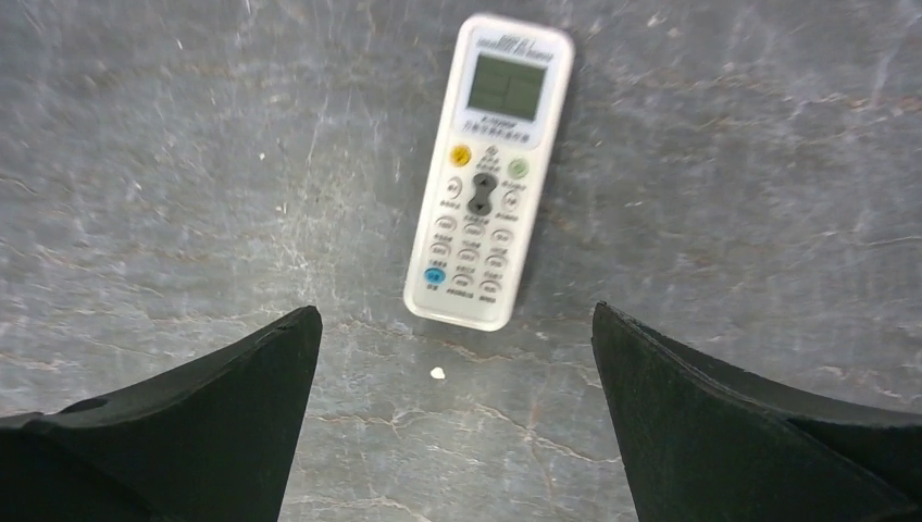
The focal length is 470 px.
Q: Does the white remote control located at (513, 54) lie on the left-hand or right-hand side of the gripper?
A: right
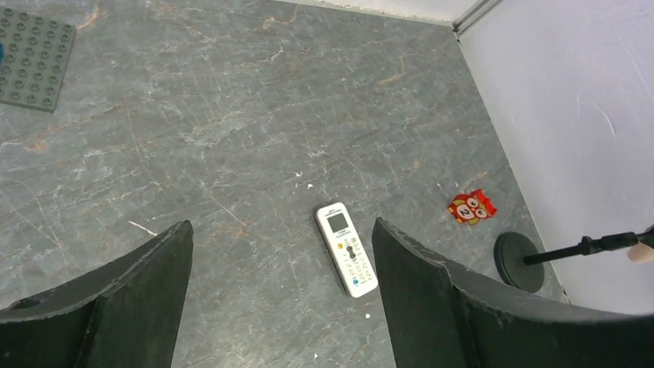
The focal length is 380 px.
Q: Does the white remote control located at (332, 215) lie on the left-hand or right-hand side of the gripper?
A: right
